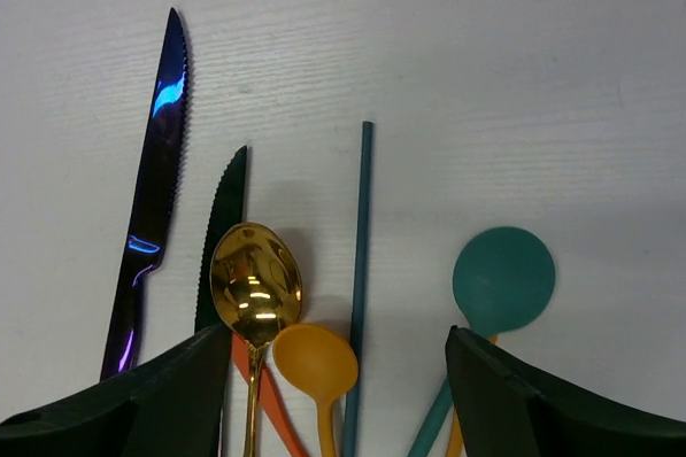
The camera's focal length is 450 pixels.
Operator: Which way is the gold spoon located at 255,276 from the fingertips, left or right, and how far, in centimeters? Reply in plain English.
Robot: Measured sideways from the fingers, the position of the gold spoon located at 255,276 is 3.3 centimeters left.
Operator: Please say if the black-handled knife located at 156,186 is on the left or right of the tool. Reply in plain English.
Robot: To bring the tool in line with the black-handled knife located at 156,186, nudge it left.
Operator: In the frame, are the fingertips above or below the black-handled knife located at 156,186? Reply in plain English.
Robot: In the frame, the fingertips are below the black-handled knife located at 156,186.
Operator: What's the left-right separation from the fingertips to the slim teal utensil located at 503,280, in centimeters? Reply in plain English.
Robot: Lining my fingers up with the slim teal utensil located at 503,280 takes a sideways move of 7.0 centimeters right.
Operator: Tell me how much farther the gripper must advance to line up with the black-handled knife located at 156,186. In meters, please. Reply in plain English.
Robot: Depth-wise, along the approach, the black-handled knife located at 156,186 lies in front of the fingers by 0.088 meters.
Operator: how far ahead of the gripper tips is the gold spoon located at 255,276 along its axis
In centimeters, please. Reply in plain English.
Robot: To be level with the gold spoon located at 255,276, the gripper must still advance 3.9 centimeters.
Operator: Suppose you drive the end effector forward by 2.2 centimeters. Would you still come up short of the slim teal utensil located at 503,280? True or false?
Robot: True.
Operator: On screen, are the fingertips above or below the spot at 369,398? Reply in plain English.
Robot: The fingertips appear above the spot at 369,398 in the image.
